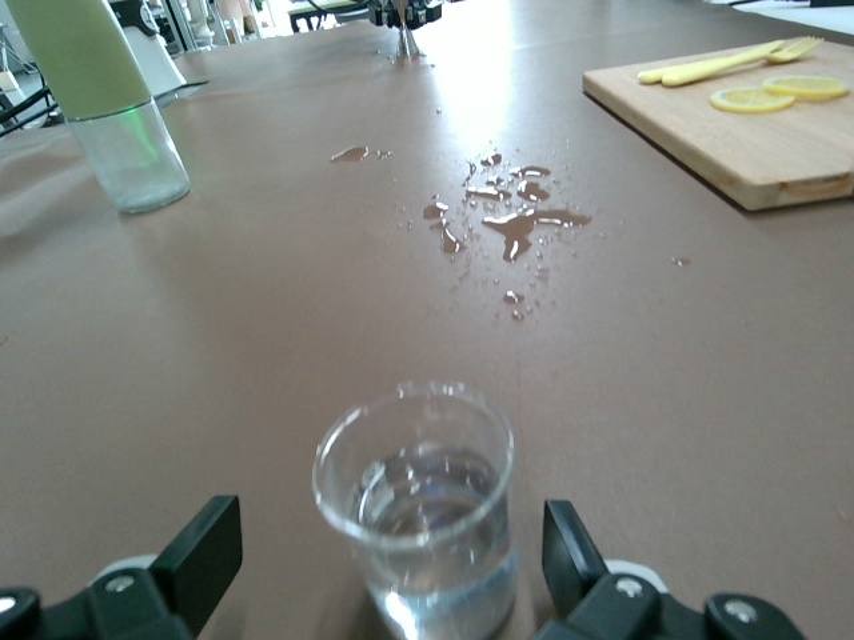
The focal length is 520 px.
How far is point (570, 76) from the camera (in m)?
0.62
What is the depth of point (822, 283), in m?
0.24
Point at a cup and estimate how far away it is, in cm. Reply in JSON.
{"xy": [418, 514], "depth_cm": 17.7}
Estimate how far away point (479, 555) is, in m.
0.14
